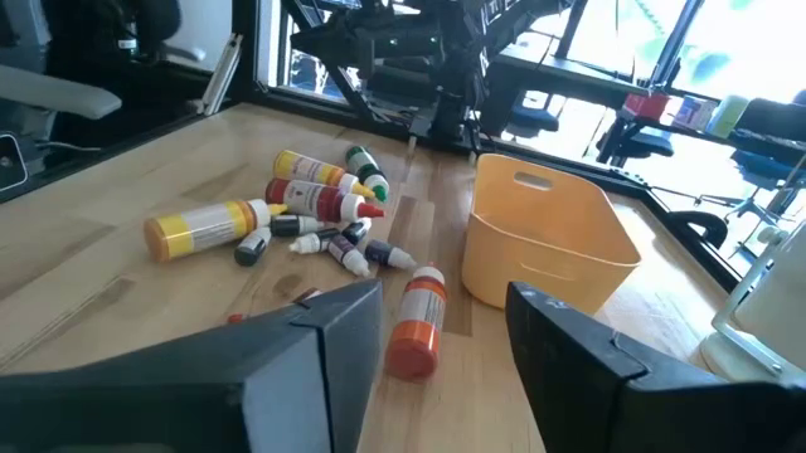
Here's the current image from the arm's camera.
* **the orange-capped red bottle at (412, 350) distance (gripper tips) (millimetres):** 160
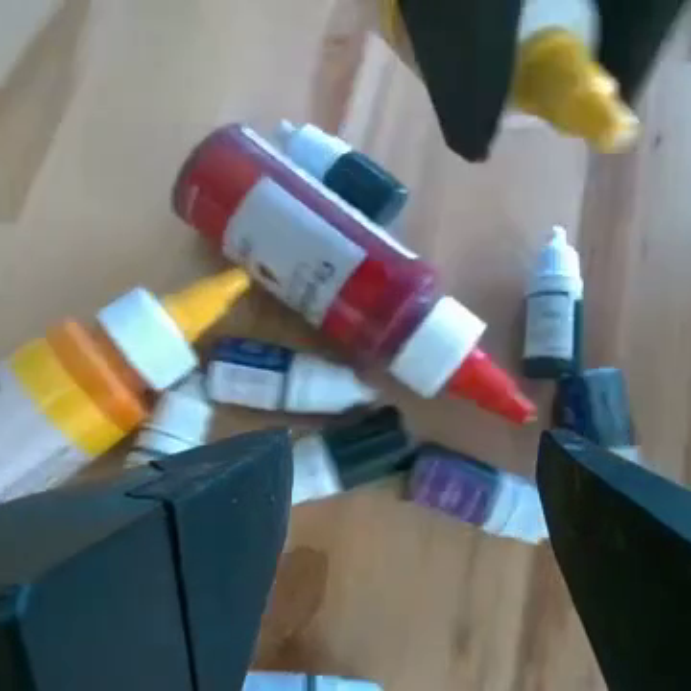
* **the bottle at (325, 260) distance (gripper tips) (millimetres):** 76
